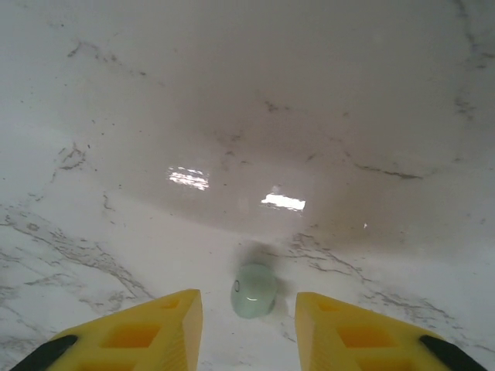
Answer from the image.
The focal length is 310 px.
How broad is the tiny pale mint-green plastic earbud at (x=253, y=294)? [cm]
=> 1.6
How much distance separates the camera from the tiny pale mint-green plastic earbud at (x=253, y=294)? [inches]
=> 4.2
